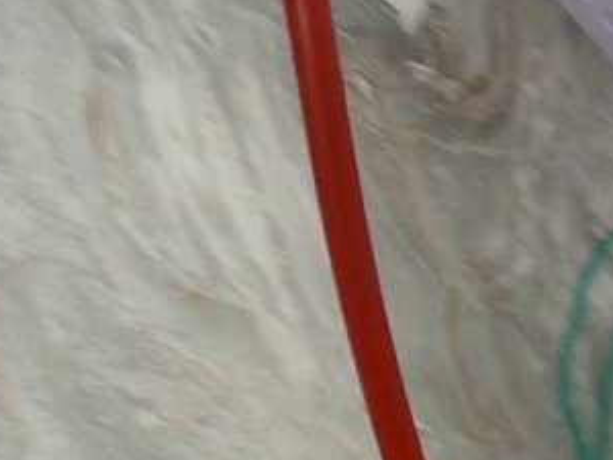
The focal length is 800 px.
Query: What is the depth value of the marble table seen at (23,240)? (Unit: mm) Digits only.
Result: 251
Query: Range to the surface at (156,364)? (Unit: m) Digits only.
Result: 0.253
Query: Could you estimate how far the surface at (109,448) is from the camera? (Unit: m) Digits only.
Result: 0.248
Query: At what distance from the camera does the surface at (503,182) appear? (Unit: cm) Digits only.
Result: 28.1
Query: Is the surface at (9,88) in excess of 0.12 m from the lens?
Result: yep
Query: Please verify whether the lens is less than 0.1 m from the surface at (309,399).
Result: nope
